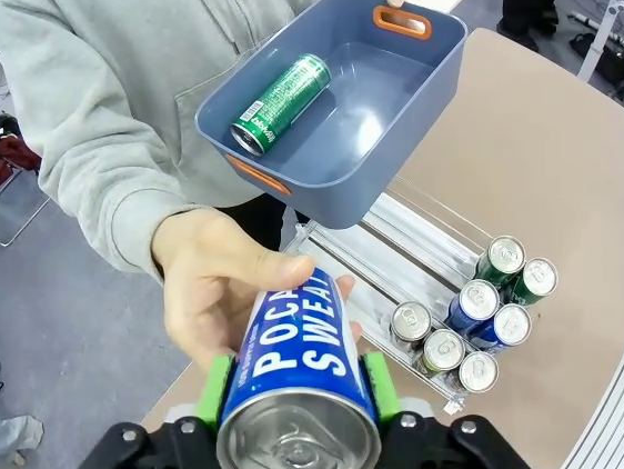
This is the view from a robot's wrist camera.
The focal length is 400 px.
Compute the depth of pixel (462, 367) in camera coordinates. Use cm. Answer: 44.8 centimetres
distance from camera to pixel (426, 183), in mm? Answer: 686 millimetres
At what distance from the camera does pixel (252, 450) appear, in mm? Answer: 110 millimetres
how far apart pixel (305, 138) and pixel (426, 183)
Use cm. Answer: 30.7 centimetres
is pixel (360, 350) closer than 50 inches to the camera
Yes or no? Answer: yes
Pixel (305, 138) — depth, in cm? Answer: 46.5 centimetres
